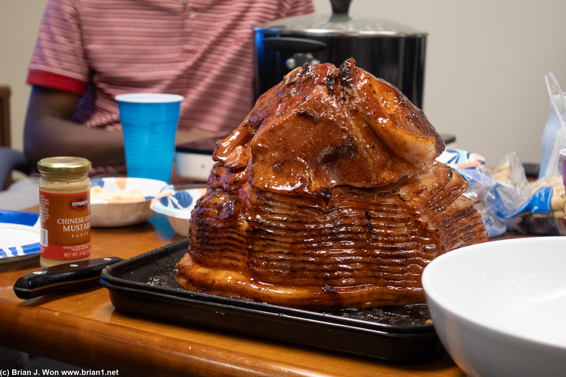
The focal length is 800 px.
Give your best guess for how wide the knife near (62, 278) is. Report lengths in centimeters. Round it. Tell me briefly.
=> In reality, the knife near (62, 278) is 3 cm wide.
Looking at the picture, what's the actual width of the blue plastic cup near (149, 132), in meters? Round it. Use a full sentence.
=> A gripper closing on the blue plastic cup near (149, 132) needs an opening of about 0.08 m.
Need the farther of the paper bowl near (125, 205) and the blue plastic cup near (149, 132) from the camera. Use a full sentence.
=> When the paper bowl near (125, 205) and the blue plastic cup near (149, 132) are compared by camera distance, the farther is the blue plastic cup.
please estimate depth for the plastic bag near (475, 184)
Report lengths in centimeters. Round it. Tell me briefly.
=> The plastic bag near (475, 184) sits 94 cm from the camera.
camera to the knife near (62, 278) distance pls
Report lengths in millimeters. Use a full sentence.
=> The camera is separated from the knife near (62, 278) by 752 mm.
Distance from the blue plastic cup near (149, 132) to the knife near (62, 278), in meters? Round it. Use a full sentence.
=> Measured point to point, the knife near (62, 278) and the blue plastic cup near (149, 132) are 0.44 m apart.
